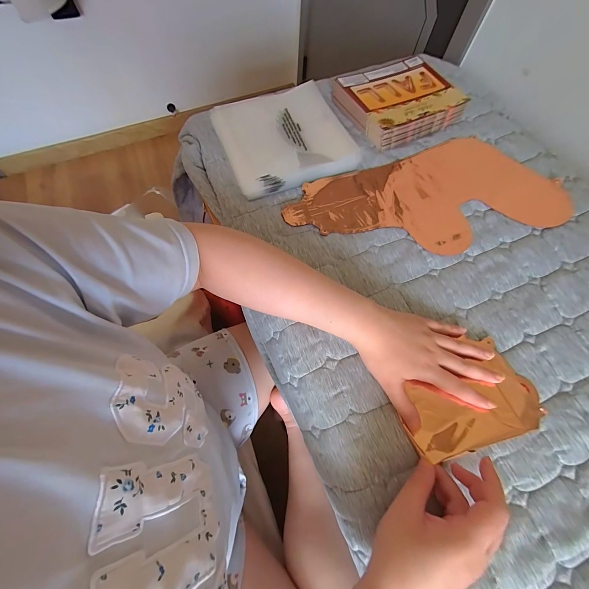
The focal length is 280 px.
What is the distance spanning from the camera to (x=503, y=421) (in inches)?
13.14

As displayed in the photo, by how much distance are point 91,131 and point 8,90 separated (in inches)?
13.42

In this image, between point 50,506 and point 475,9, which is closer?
point 50,506

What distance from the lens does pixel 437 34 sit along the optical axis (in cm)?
83.5

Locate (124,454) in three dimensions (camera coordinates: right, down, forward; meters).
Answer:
(-0.129, 0.120, 0.212)

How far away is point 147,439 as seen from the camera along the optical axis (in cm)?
23.3

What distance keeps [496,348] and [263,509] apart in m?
0.495

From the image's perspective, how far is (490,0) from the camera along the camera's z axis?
0.682m

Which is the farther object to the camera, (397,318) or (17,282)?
(397,318)

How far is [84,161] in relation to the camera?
1.343m

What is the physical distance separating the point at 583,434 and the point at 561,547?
11.8cm

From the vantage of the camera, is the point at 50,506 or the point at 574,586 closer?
the point at 50,506

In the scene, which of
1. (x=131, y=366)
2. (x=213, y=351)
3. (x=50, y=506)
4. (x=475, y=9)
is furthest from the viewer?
(x=475, y=9)

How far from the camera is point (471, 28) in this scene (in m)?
0.738

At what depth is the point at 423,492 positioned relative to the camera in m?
0.275

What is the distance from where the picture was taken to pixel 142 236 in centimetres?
28.5

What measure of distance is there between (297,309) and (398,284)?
0.166 m

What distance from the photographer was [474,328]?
387 millimetres

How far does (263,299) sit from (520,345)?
33.8cm

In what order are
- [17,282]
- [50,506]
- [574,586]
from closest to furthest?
[50,506] → [17,282] → [574,586]

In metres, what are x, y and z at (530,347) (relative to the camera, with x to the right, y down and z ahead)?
(0.304, 0.067, 0.380)

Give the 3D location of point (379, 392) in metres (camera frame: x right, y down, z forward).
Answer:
(0.102, 0.117, 0.349)

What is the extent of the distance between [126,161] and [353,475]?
163.1 cm
